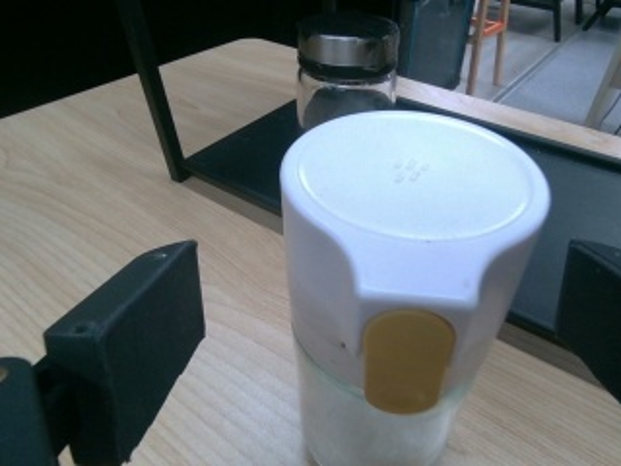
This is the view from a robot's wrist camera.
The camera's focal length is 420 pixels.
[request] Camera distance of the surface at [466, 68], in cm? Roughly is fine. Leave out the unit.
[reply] 203
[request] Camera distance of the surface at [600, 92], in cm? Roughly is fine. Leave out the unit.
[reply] 126
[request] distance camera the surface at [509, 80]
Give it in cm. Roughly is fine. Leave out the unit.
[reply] 210
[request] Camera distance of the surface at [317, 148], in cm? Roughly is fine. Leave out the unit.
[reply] 10
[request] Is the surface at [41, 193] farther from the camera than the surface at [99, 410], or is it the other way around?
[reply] surface at [41, 193]
